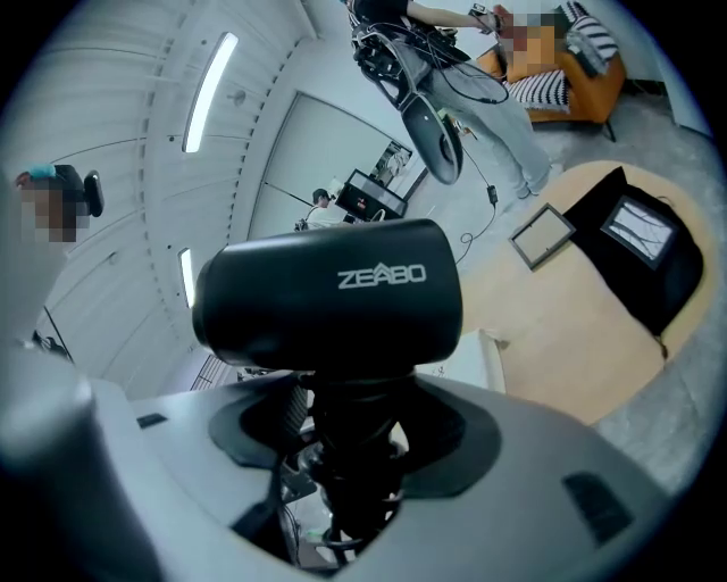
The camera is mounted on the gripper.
Who's closer to the camera, point (327, 143) or point (375, 267)? Answer: point (375, 267)
Tell me whether point (469, 176) is closer to the camera than point (318, 133). Answer: Yes
In terms of depth, which comes first from the camera: point (487, 368) or point (324, 151)? Answer: point (487, 368)
Please determine how far apart point (375, 267) and point (487, 368) are. [centimeters] Just the number. Answer: 39
Estimate how far from the lens point (233, 209) is. [centimeters] Just the number. Answer: 281
Please estimate how far point (327, 143) lies from point (324, 151). [centimeters] Just the number. Answer: 15
